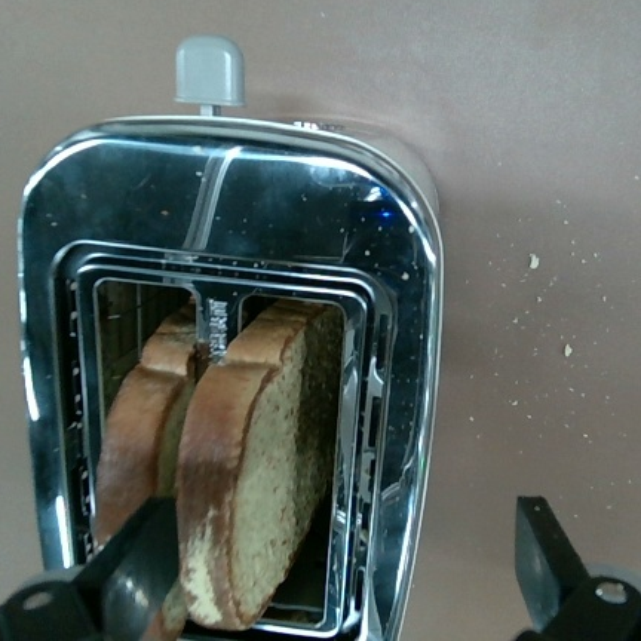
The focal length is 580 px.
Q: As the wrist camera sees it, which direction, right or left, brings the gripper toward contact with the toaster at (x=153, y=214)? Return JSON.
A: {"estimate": "left"}
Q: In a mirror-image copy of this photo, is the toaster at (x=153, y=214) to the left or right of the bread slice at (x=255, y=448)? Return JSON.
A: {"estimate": "right"}
